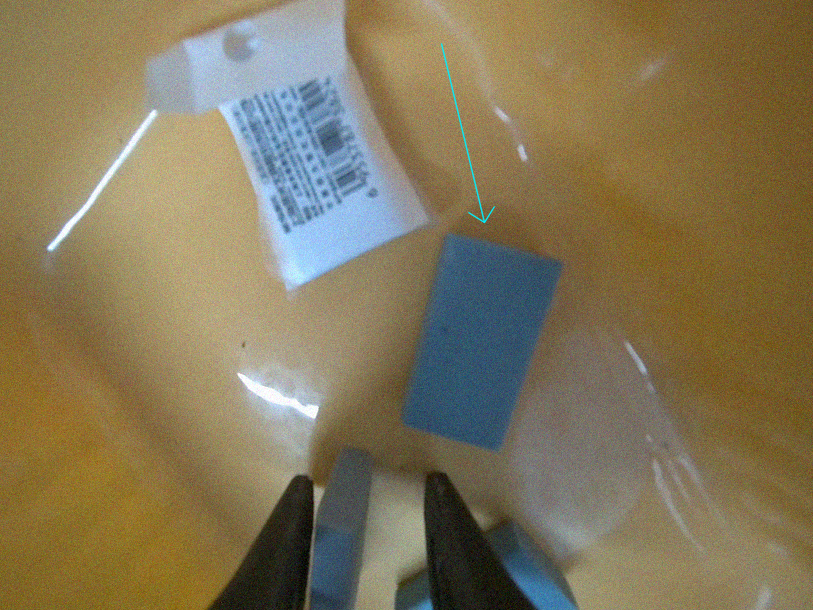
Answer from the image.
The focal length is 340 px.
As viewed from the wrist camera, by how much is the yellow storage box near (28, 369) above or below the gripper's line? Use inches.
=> Move 1.2 inches up.
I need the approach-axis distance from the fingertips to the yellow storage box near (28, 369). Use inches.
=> It's 0.5 inches.
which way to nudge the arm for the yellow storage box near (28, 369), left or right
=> The yellow storage box near (28, 369)? left.
